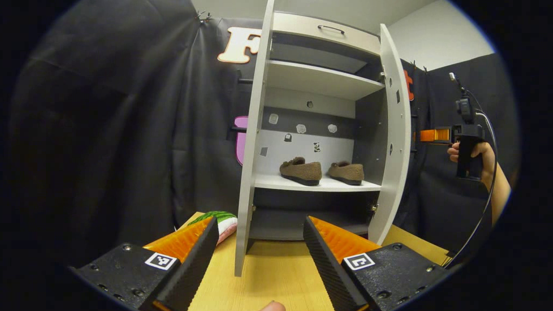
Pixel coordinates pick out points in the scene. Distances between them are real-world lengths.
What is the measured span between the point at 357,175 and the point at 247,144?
44.3 cm

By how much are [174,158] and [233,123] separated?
0.34 metres

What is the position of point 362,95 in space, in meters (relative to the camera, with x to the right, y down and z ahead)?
(0.406, -0.301, 0.681)

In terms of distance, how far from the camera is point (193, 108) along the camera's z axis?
30.20 inches

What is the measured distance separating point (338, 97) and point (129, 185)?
100.5 centimetres

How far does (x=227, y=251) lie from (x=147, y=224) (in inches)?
14.70

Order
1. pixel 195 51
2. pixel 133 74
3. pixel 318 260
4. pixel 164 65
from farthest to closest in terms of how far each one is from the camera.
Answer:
pixel 195 51
pixel 164 65
pixel 133 74
pixel 318 260

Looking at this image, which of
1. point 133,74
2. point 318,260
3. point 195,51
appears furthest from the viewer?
point 195,51

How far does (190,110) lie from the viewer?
75.1 centimetres

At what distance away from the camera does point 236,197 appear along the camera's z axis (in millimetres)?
854

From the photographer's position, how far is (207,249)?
0.343ft

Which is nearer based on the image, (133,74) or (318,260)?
(318,260)

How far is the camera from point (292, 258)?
511 millimetres

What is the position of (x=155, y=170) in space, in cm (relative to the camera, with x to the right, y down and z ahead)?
(-50.2, 8.4, 59.2)

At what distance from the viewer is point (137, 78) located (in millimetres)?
400

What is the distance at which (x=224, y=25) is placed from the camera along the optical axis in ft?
2.35

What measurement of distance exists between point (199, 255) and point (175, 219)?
81.3 cm

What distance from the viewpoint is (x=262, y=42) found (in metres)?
0.24

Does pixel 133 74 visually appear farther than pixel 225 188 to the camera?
No

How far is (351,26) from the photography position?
495mm

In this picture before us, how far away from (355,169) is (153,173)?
0.78 metres

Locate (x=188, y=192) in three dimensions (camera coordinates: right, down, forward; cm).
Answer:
(-44.3, 22.3, 78.2)

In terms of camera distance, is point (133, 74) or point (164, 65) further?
point (164, 65)
